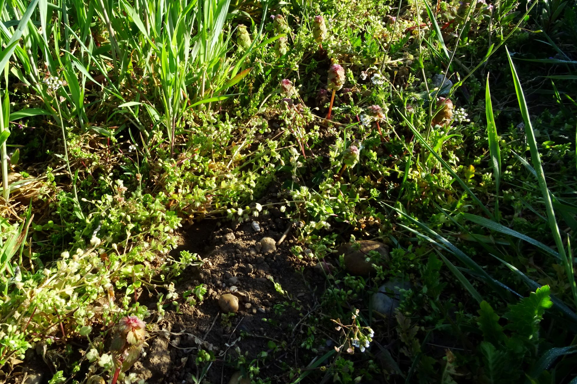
required jaw opening for the round stone at [362, 258] = 1.8 inches.
grip width for the flowering stalk at [334, 84] = 1.0 inches.
the green grass blade at [493, 143] grip opening = 0.4 inches.
width (the purple dead-nettle plant at [295, 119]) = 0.9 inches.
the gray stone at [388, 297] actual length = 2.1 inches.
camera range to the flowering stalk at [334, 84] = 36.9 inches.
the green grass blade at [493, 143] depth value = 30.3 inches.
